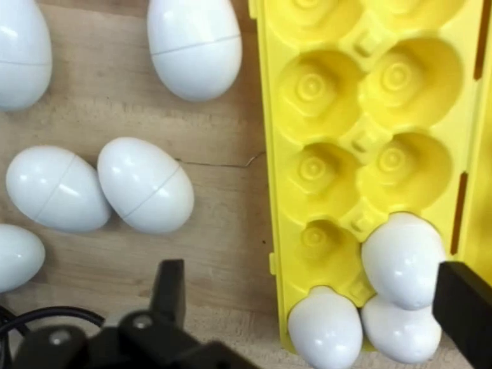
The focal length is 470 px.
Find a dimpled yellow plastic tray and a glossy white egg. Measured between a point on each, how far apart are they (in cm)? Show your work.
Dimpled yellow plastic tray: at (417, 107), depth ≈ 25.0 cm
Glossy white egg: at (403, 249), depth ≈ 25.3 cm
Offset in the image plane ≈ 7.6 cm
Depth offset = 25.3 − 25.0 = 0.3 cm
Total distance = √(offset in the image plane² + depth offset²) = √(7.6² + 0.3²) = 7.6 cm
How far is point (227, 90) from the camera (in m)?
0.264
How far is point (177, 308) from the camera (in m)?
0.129
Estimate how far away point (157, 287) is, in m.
0.134
